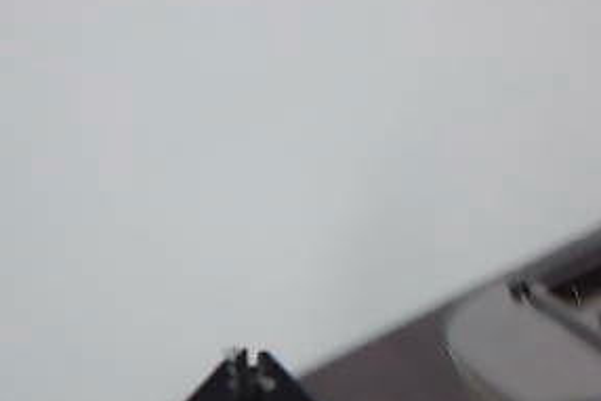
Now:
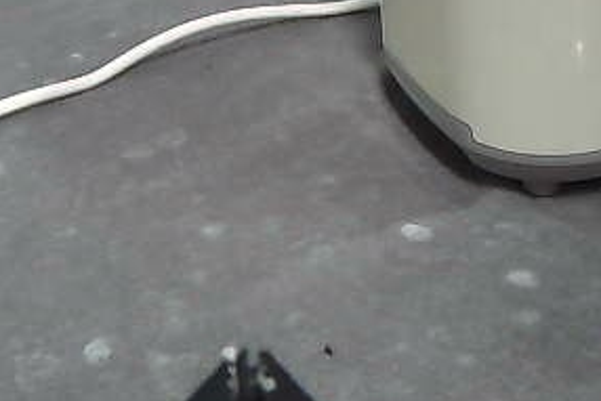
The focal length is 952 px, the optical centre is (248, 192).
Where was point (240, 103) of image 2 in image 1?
out of view
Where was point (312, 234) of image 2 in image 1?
out of view
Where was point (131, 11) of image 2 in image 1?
out of view
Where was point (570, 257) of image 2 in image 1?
out of view
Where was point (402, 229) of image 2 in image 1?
out of view
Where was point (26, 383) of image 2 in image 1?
out of view
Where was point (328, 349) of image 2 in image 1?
out of view
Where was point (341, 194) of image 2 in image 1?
out of view
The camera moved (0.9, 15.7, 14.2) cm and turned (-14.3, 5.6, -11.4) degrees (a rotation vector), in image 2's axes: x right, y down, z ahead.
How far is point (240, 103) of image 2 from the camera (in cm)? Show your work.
Same point in image 1: out of view, so can't triangulate
Depth: about 46.9 cm
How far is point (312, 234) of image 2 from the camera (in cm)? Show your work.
Same point in image 1: out of view, so can't triangulate
Depth: about 36.6 cm
